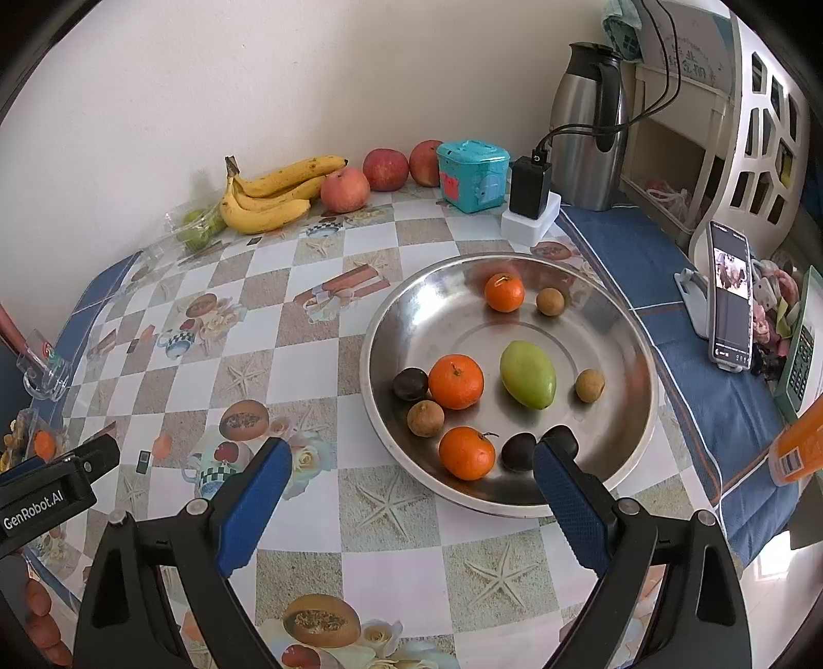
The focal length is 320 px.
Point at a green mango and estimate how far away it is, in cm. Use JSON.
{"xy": [528, 374], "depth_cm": 21.1}
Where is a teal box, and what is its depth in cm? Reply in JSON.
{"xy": [473, 174], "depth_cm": 34.4}
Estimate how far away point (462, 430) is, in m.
0.195
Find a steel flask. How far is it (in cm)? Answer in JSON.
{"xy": [585, 167], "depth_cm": 36.0}
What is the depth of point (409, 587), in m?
0.159
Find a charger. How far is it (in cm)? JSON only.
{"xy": [530, 187], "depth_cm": 29.8}
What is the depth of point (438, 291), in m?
0.287
